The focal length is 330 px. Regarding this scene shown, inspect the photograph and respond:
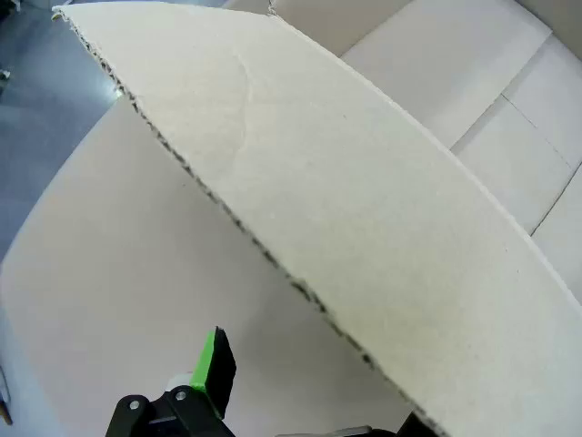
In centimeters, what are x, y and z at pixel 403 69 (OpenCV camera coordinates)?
(9.3, -14.2, 25.0)

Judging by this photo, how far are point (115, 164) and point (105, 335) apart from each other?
0.559 feet

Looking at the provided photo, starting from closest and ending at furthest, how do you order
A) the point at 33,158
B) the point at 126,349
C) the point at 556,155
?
1. the point at 556,155
2. the point at 126,349
3. the point at 33,158

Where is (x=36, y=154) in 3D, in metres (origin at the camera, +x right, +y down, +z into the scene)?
(-1.242, -0.379, 1.192)

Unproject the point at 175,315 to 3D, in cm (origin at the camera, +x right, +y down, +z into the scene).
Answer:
(-10.4, 7.1, 26.5)

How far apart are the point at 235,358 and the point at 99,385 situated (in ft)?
0.544

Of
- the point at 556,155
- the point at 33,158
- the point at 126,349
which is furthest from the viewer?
the point at 33,158

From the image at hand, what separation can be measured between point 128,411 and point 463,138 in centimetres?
27.8

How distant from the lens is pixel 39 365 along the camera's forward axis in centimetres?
29.1

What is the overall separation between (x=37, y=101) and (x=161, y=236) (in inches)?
67.60

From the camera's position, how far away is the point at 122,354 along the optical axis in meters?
0.271

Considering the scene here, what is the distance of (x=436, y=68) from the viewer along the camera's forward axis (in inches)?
9.66

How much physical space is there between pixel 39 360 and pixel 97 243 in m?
0.186

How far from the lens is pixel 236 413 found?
0.249m

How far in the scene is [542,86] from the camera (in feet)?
0.744

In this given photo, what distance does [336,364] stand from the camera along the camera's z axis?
240 mm

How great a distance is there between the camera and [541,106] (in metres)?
0.226

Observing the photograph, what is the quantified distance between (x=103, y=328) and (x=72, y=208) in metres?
0.131

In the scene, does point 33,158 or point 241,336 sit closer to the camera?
point 241,336

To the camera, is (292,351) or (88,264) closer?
(292,351)

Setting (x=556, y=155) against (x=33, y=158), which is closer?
(x=556, y=155)

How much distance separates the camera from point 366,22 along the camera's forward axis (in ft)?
0.814

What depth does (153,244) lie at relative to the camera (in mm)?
274
